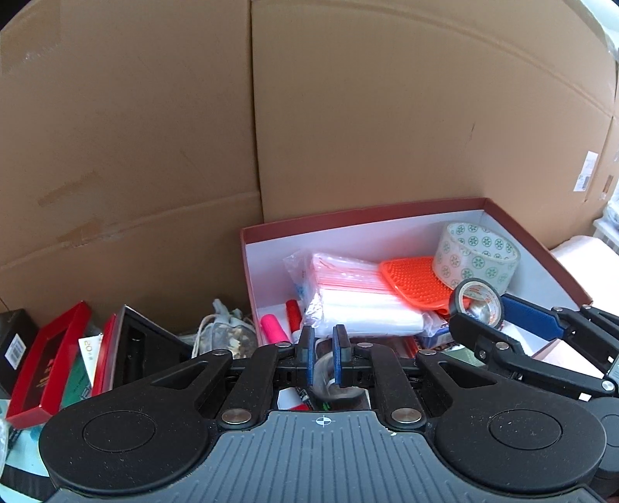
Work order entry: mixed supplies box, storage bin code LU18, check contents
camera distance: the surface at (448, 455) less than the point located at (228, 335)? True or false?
True.
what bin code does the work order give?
LU18
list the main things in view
gripper, open box, tape rolls, plastic bags, red and black boxes, cardboard
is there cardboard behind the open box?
yes, there is
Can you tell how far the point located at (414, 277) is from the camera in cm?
Approx. 26.9 cm.
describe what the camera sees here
A black and grey gripper is in front of an open box of mixed small items, with more boxes on the left and large cardboard panels behind.
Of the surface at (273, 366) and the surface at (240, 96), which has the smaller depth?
The surface at (273, 366).
